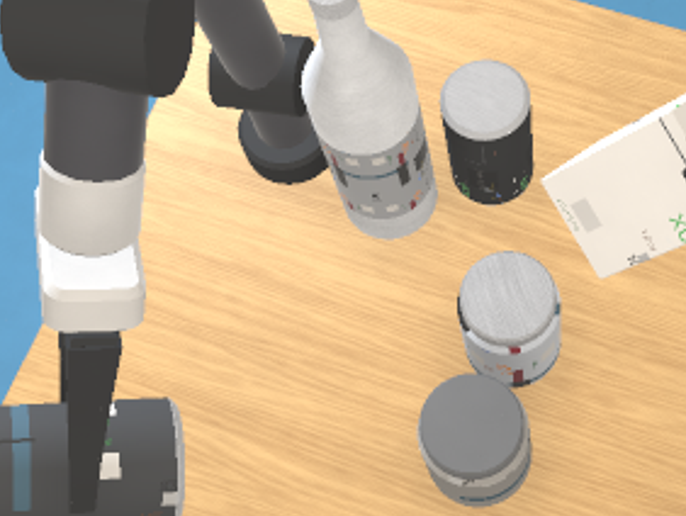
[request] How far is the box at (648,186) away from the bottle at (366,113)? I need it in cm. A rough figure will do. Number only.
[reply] 20
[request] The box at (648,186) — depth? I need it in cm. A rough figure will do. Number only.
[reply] 74
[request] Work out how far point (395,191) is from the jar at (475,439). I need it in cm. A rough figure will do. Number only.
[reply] 20
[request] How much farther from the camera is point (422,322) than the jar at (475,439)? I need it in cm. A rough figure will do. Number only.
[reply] 14
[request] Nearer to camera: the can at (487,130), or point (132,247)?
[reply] point (132,247)
